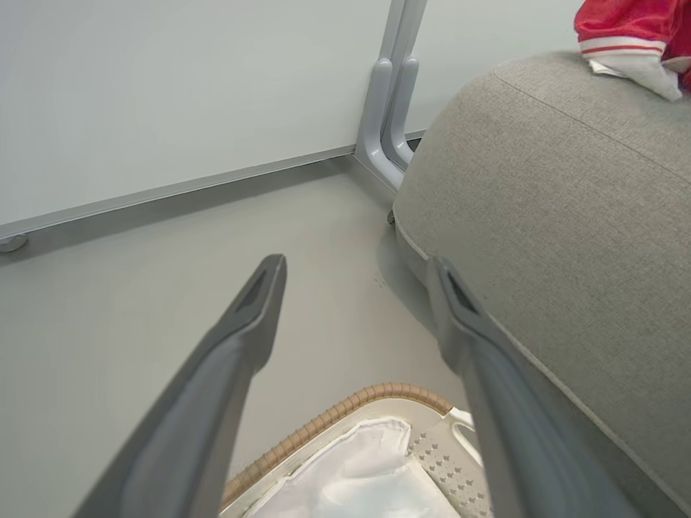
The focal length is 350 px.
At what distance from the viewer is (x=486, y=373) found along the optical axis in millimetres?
73

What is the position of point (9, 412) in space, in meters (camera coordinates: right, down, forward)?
(-0.341, 0.157, 0.342)

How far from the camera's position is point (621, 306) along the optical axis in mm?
287

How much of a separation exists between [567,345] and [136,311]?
49.1 centimetres

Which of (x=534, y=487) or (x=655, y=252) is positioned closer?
(x=534, y=487)

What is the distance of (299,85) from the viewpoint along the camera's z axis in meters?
0.51

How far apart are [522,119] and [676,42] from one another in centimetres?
15.4

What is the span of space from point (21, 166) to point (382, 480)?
1.642 feet

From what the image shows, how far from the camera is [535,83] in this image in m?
0.33

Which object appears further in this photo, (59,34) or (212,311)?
(212,311)

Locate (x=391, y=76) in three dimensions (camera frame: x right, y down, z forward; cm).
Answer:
(8.3, -32.5, 60.9)

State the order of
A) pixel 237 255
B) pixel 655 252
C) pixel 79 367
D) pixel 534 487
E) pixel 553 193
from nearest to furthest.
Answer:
pixel 534 487
pixel 655 252
pixel 553 193
pixel 79 367
pixel 237 255

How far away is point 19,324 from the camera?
40.0cm

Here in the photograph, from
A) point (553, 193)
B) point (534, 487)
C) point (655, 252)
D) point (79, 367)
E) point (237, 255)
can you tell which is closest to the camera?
point (534, 487)

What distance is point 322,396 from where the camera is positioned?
0.42m

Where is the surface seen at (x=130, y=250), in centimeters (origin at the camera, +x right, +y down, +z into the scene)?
(-30.9, -1.3, 50.0)

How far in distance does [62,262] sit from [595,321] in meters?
0.63

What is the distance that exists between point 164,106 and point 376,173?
365mm

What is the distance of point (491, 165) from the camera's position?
13.45 inches

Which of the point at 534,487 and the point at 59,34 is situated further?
the point at 59,34

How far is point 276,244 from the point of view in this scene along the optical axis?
1.842 feet

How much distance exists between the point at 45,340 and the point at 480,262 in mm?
502

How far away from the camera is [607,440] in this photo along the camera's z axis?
33.5 cm
